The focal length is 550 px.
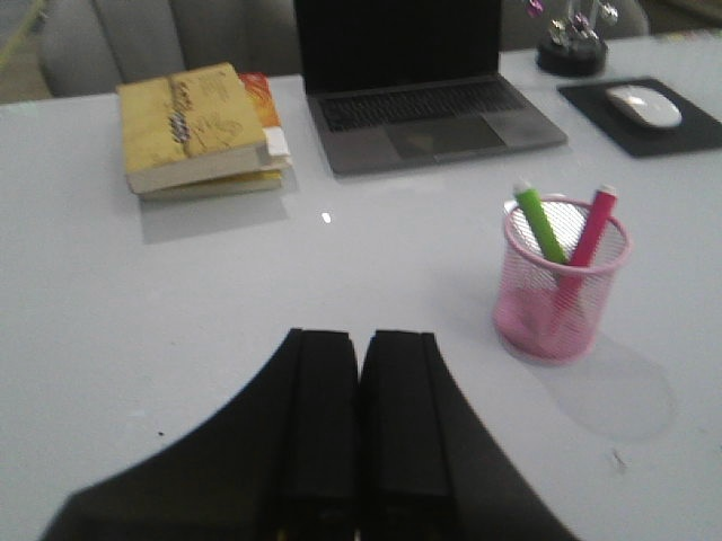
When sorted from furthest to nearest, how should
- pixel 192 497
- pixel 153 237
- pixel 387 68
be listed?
pixel 387 68
pixel 153 237
pixel 192 497

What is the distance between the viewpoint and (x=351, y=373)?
0.10 meters

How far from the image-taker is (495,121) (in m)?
0.73

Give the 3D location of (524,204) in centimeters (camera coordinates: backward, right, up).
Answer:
(-41.6, 12.1, 3.1)

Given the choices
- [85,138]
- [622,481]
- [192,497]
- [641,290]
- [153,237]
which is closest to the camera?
[192,497]

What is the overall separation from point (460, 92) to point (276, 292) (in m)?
0.45

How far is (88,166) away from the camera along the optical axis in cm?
68.3

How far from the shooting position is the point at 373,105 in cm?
77.0

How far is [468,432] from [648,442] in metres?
0.37

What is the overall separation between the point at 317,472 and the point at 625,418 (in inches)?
15.33

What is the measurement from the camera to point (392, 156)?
67.0cm

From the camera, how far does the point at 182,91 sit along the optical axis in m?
0.68

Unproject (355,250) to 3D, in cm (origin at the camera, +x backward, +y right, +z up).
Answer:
(-55.0, -0.6, -0.5)

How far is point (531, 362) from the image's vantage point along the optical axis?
440mm

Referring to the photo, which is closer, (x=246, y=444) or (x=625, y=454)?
(x=246, y=444)

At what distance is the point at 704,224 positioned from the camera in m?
0.57

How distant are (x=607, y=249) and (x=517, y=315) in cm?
8.1

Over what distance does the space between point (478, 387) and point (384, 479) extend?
0.37 metres

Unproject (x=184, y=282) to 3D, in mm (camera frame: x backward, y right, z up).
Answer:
(-521, -167, -35)

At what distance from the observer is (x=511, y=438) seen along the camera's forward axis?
1.273ft

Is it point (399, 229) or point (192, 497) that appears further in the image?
point (399, 229)

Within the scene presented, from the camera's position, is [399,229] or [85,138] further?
[85,138]
